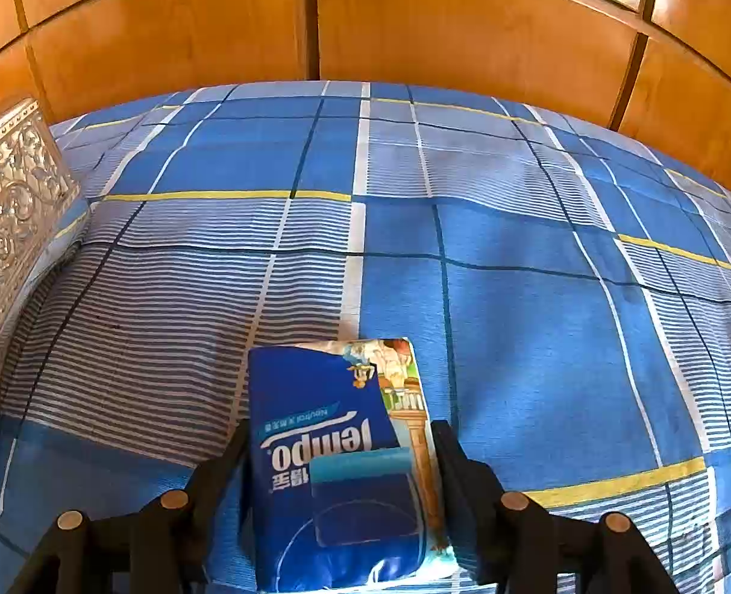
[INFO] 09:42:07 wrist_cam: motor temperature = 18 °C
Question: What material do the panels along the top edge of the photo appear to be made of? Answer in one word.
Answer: Wood

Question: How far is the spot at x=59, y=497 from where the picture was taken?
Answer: Roughly 83 mm.

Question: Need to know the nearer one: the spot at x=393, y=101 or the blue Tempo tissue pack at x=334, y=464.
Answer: the blue Tempo tissue pack at x=334, y=464

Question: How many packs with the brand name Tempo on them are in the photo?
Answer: There is one Tempo pack.

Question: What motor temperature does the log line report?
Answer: The log line reports a motor temperature of 18 °C.

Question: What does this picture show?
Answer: A black two-fingered gripper is around a blue Tempo tissue pack above a blue checked cloth, with wooden panels behind and part of an ornate silvery object at the left.

